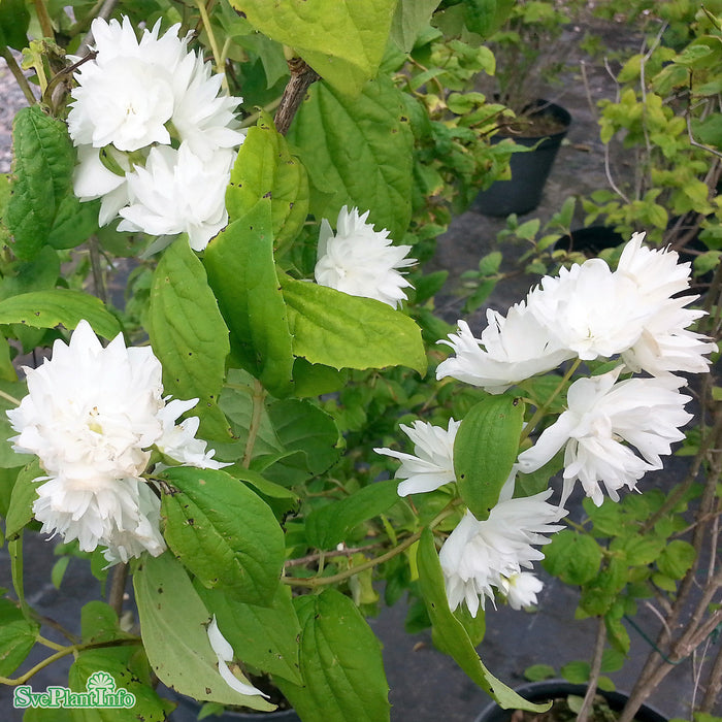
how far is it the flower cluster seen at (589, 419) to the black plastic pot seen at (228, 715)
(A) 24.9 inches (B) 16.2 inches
(A)
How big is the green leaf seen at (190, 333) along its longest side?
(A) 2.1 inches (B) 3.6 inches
(B)
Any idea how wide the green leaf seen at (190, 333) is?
1.4 inches
